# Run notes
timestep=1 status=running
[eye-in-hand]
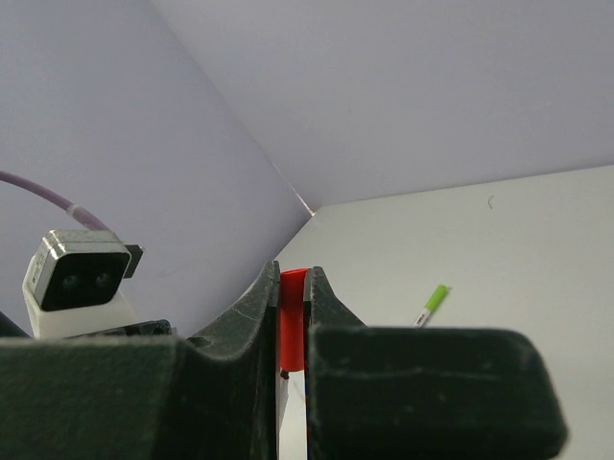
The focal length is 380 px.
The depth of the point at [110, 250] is 21.5 cm.
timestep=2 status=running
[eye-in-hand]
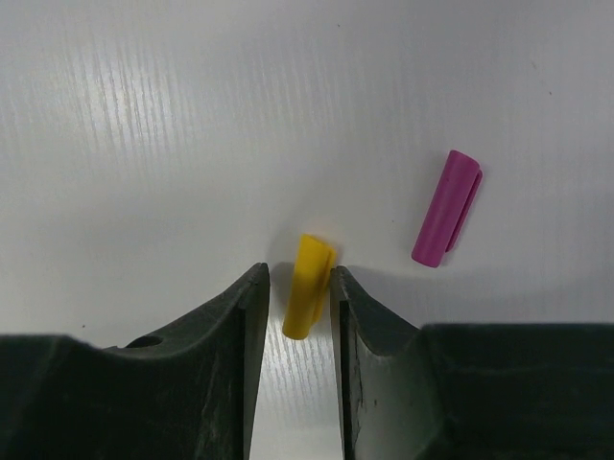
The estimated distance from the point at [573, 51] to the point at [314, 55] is 8.9 cm.
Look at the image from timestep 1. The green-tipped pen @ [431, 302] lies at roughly 48.5 cm from the camera.
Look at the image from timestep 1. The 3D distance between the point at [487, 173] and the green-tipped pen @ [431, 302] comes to 27.9 cm.
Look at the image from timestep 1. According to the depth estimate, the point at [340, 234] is 80.2 cm from the camera.
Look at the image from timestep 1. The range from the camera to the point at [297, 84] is 74.2 cm.
